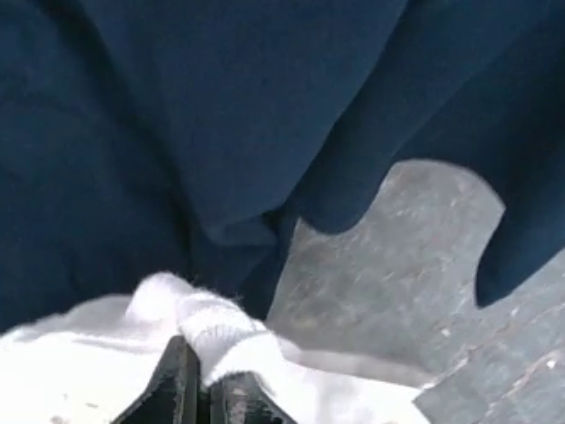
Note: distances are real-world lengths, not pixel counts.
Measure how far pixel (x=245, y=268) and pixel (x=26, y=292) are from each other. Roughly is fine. 152 mm
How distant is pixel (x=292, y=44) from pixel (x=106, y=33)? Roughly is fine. 151 mm
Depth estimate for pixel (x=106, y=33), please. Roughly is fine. 318 mm
